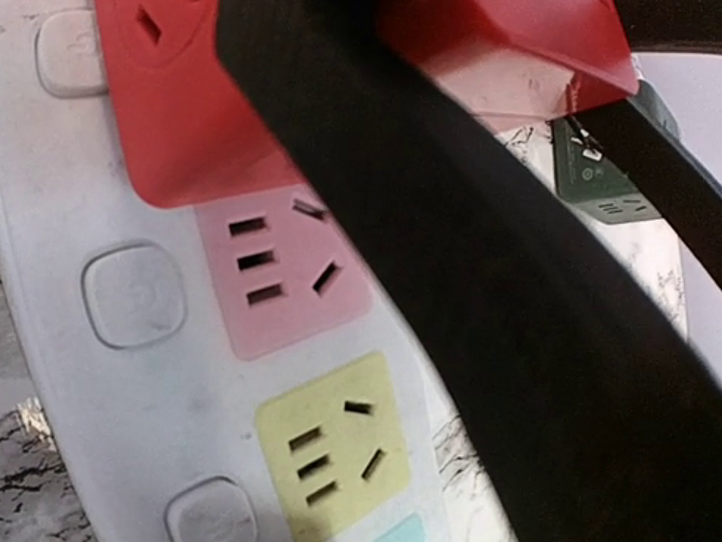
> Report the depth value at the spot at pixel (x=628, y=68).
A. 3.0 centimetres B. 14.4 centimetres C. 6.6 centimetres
C. 6.6 centimetres
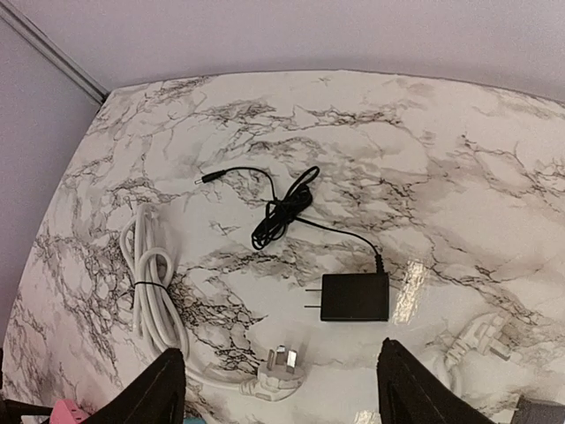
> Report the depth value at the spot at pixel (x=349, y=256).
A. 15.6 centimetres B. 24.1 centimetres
B. 24.1 centimetres
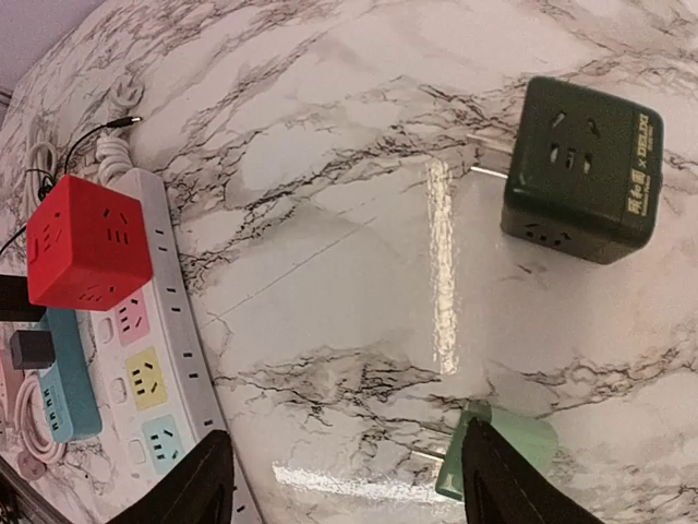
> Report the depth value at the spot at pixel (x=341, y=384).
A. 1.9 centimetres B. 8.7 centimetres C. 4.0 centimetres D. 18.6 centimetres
D. 18.6 centimetres
